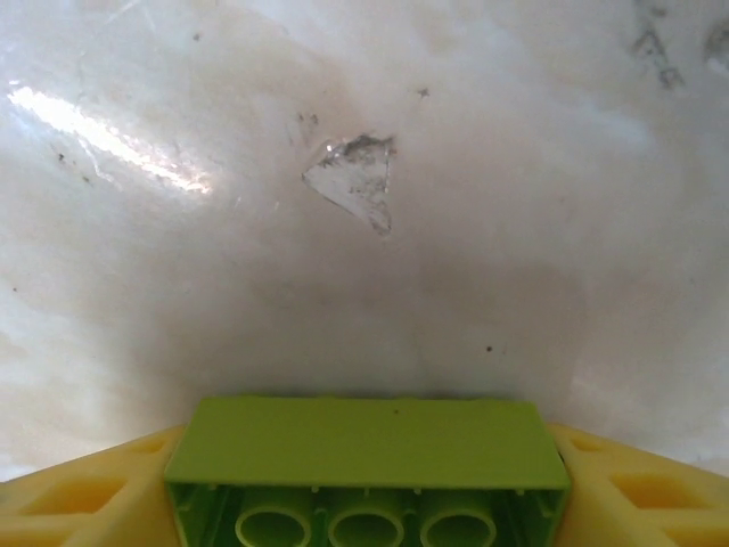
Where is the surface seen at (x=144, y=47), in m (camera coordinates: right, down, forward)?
(-0.031, -0.033, 0.063)

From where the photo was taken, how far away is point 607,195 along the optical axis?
0.237 ft

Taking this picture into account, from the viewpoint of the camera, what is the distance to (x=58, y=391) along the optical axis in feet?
0.298

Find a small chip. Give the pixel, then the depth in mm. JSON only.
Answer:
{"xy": [355, 182], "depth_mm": 71}

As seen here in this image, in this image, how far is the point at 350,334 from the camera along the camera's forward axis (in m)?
0.084

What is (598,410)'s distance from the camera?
92mm

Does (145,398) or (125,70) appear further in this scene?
(145,398)

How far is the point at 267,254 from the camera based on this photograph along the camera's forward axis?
77 mm

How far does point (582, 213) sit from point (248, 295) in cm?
5.9

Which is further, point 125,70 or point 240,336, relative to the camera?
point 240,336

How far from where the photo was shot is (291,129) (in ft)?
0.223

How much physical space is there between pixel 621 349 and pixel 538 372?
0.053ft

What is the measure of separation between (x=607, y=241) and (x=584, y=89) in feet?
0.084

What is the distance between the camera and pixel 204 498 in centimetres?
8.4

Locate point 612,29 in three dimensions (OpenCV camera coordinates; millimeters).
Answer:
(35, -35, 62)

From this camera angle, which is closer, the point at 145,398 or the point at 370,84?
the point at 370,84

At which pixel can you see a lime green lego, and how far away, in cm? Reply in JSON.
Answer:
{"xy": [365, 446], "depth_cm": 7.5}

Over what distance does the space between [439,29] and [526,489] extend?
0.070 meters

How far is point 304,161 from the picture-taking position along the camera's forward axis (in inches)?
2.76
